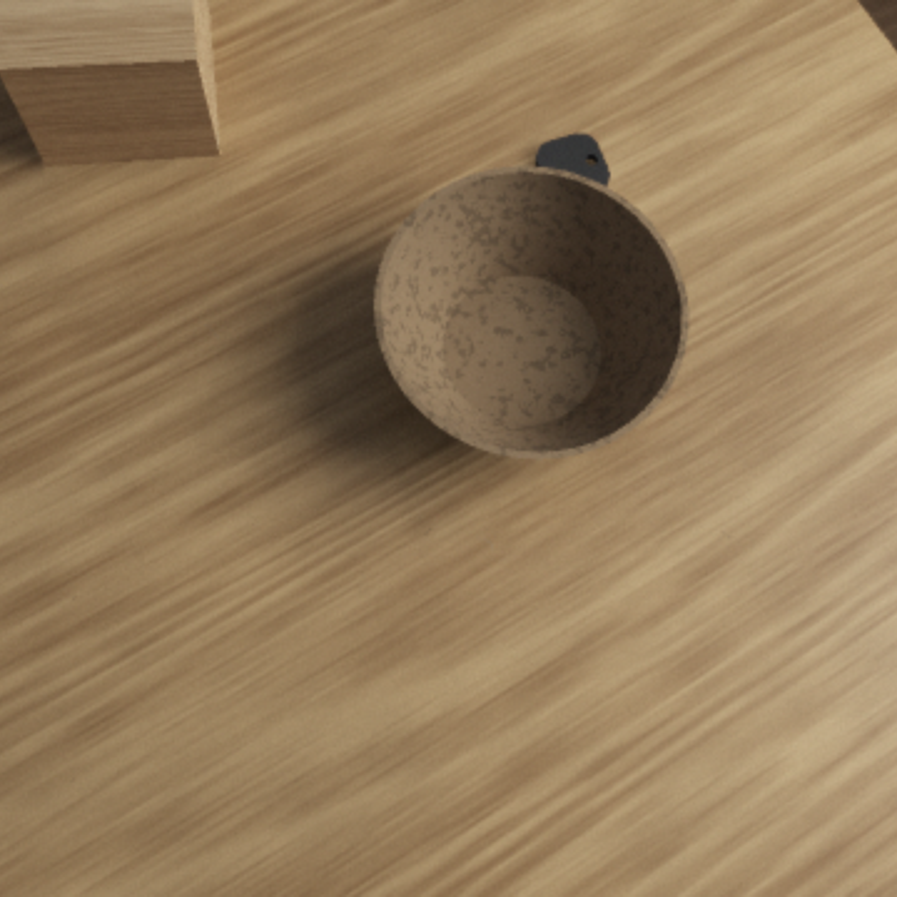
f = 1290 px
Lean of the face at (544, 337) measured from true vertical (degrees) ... 90
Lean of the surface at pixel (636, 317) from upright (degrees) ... 31
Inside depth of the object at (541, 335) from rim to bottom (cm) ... 3
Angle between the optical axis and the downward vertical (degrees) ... 17
